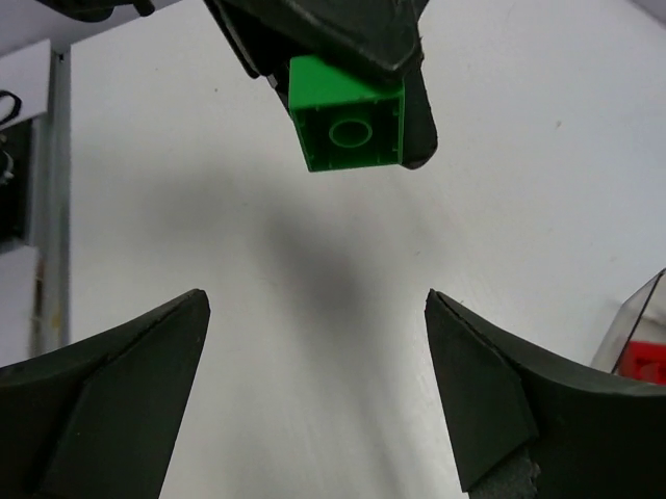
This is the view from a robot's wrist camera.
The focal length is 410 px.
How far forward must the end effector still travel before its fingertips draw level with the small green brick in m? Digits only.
0.022

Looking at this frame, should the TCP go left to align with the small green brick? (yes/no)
No.

